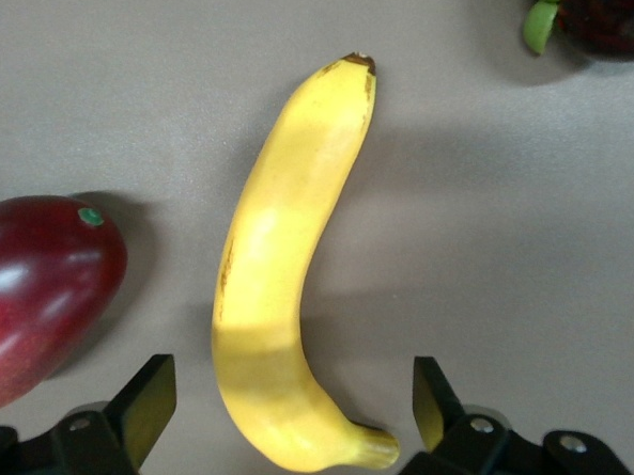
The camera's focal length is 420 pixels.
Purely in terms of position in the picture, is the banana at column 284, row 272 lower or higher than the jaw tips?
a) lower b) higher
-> b)
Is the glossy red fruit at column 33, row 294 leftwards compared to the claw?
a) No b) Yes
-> b)
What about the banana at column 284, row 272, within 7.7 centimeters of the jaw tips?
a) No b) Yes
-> b)
